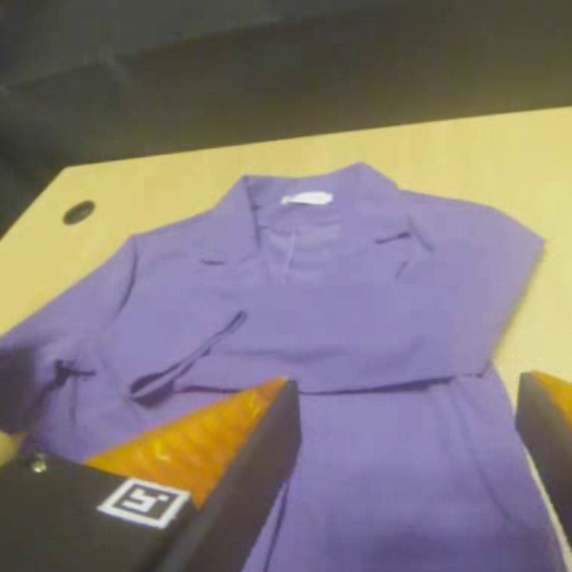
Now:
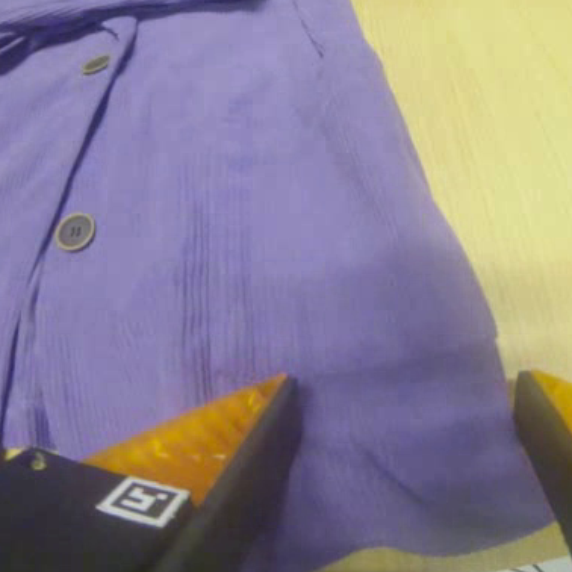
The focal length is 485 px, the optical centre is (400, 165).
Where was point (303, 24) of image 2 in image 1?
[469, 450]
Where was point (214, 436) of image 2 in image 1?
on the gripper
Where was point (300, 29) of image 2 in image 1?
[466, 456]
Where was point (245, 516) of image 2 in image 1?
on the gripper
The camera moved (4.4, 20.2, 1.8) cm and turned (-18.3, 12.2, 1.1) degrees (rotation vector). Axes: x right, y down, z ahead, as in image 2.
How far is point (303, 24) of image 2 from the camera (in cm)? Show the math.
In image 1: (469, 450)
Lens distortion: too large to triangulate
Depth by eye ≈ 27.6 cm
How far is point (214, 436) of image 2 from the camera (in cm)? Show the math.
In image 1: it moves with the camera, so can't triangulate
Depth by eye ≈ 10.2 cm
